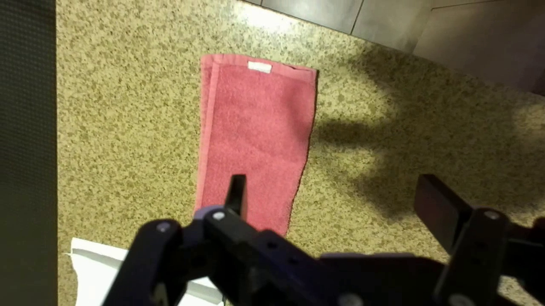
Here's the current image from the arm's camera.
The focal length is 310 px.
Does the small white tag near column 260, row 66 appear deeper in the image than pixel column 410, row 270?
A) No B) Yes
B) Yes
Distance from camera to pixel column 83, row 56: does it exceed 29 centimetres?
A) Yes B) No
A) Yes
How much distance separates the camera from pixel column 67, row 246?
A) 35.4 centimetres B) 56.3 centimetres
B) 56.3 centimetres
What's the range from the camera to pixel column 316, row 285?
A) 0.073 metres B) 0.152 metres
A) 0.073 metres
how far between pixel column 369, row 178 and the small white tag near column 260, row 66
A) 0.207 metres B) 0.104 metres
A) 0.207 metres
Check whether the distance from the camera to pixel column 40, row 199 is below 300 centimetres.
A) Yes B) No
A) Yes
